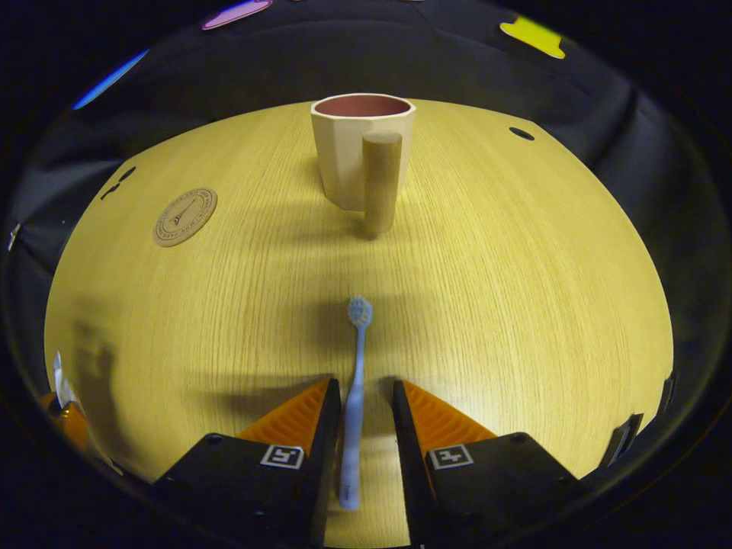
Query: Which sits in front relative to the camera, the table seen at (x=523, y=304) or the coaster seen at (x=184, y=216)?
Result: The table.
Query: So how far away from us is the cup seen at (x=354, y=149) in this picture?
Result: 14.2 cm.
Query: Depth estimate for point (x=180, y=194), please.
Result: 22.0 cm.
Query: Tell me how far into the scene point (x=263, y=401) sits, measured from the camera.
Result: 12.6 cm.
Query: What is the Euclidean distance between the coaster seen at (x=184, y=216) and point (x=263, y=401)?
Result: 21.4 cm.
